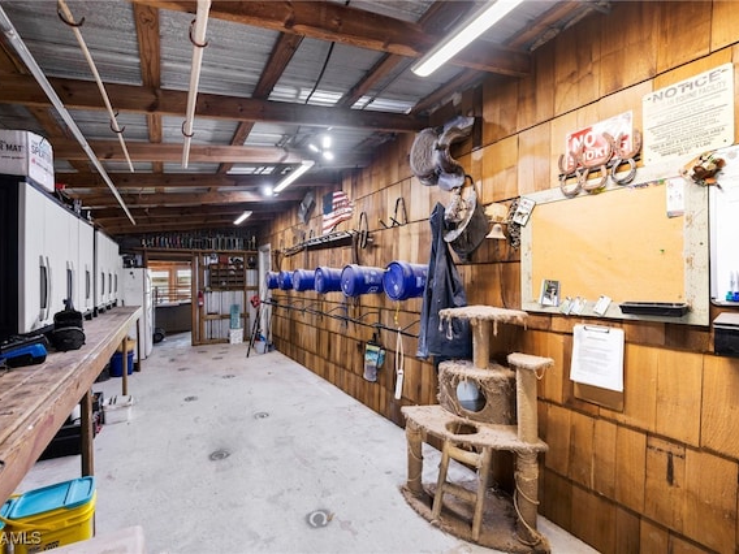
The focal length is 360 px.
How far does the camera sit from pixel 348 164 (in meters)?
4.31

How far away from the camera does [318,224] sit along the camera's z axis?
19.4 feet

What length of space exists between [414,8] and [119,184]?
159 inches

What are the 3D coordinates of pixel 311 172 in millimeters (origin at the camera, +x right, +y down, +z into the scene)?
(-819, -1480, 5134)

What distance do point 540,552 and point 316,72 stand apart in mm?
3409

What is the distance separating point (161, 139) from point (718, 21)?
4.14 metres

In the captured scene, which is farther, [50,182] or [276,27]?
[50,182]

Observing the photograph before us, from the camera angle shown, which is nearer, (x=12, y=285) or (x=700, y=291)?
(x=700, y=291)

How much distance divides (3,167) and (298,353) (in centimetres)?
503

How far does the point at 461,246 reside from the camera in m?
2.71

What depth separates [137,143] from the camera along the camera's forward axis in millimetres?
3478

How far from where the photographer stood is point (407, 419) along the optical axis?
2563mm

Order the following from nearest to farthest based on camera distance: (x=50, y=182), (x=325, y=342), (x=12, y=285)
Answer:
(x=12, y=285) → (x=50, y=182) → (x=325, y=342)

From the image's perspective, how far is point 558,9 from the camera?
2.01 metres

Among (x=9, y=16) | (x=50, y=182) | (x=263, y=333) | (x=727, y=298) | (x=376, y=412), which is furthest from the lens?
(x=263, y=333)

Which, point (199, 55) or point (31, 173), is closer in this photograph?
point (199, 55)

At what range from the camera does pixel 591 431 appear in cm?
211

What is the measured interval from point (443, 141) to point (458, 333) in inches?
60.4

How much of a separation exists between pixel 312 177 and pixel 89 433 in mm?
3916

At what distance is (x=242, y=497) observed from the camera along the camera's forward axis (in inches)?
103

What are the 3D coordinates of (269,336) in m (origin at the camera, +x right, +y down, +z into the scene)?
(-2.26, 1.34, 8.23)

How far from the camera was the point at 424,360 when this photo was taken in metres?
3.49

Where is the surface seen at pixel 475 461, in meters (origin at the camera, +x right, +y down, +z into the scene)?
(0.64, 1.11, 2.20)
